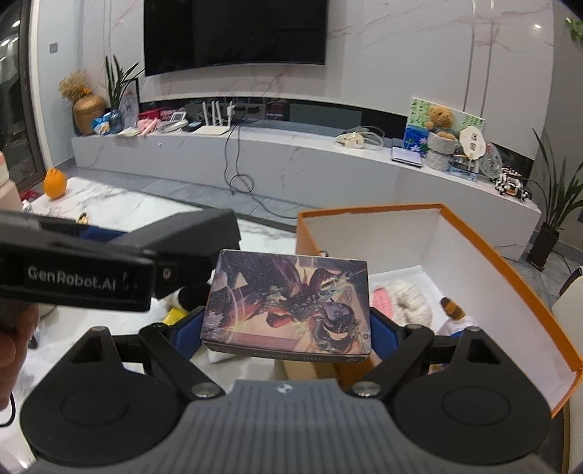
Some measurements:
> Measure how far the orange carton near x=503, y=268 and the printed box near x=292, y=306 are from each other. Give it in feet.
0.9
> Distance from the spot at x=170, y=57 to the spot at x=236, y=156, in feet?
2.7
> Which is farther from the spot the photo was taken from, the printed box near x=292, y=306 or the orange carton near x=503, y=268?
orange carton
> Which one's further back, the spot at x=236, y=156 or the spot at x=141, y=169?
spot at x=141, y=169
